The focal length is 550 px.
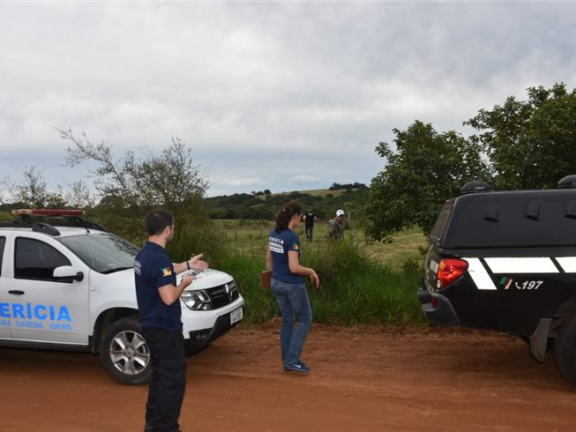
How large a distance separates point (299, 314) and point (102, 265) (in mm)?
2363

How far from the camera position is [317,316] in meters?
9.36

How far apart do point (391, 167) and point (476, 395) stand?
623cm

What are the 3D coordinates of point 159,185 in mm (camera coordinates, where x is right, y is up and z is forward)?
(-2867, 677, 12237)

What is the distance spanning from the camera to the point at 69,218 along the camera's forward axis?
7.54m

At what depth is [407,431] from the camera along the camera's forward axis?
459 centimetres

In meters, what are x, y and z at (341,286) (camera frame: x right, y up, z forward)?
(0.97, -1.28, 10.03)

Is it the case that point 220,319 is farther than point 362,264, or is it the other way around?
point 362,264

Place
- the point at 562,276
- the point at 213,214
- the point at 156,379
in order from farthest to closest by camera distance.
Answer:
the point at 213,214 → the point at 562,276 → the point at 156,379

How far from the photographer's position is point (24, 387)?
6.01 m

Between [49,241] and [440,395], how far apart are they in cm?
463

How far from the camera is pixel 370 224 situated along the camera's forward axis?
1153 centimetres

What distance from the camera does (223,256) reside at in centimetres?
1190

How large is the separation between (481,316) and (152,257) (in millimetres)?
3319

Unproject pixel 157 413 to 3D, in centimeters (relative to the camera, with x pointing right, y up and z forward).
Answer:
(-98, -149, 413)

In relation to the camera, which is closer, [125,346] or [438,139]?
[125,346]

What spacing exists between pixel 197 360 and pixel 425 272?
10.2 feet

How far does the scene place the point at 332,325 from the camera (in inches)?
360

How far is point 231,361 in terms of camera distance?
7137mm

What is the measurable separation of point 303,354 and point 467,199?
300cm

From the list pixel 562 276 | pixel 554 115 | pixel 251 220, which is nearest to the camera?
pixel 562 276

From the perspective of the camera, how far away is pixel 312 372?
6485mm

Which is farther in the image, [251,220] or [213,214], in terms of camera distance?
[251,220]
